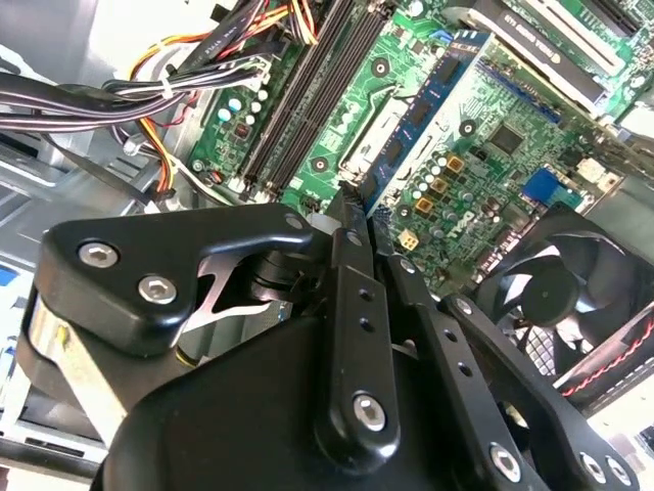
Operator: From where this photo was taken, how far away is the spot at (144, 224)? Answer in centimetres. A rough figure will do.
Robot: Its depth is about 8cm.
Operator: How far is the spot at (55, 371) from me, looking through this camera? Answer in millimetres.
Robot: Maybe 77mm.
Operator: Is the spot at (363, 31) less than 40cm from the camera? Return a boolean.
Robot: True
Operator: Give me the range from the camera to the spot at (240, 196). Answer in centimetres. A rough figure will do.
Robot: That's 28cm.
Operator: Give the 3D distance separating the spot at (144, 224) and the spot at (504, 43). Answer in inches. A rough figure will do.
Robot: It's about 7in.
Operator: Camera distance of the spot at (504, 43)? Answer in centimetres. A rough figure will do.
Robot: I'd estimate 19cm.
